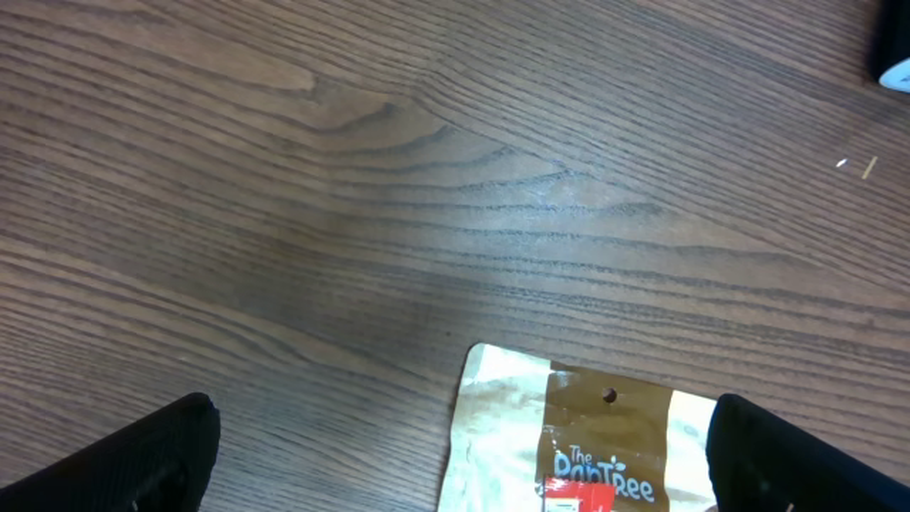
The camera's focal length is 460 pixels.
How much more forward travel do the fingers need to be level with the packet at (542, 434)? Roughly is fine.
roughly 4 in
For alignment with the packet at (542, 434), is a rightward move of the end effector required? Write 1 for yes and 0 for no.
1
